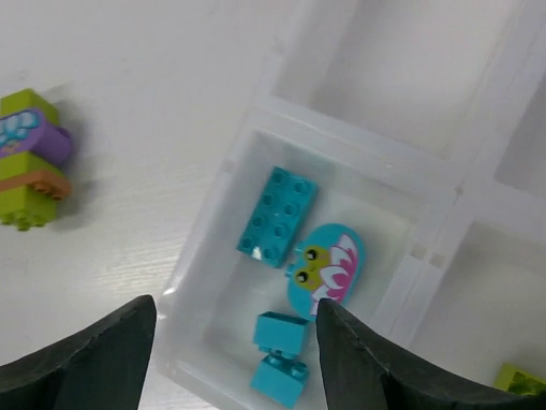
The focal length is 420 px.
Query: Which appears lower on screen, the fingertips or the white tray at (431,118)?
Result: The fingertips
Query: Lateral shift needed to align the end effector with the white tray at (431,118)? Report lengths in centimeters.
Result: Right 12.6 cm
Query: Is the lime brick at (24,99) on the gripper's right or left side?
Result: Left
